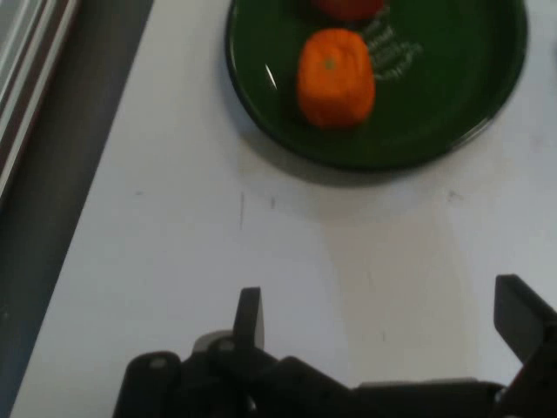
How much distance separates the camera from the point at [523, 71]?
39.6 centimetres
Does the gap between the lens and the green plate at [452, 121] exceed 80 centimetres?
no
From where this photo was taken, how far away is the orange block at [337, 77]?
37.3 centimetres
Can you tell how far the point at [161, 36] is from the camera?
43.9 centimetres
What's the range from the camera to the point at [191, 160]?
41.2 centimetres
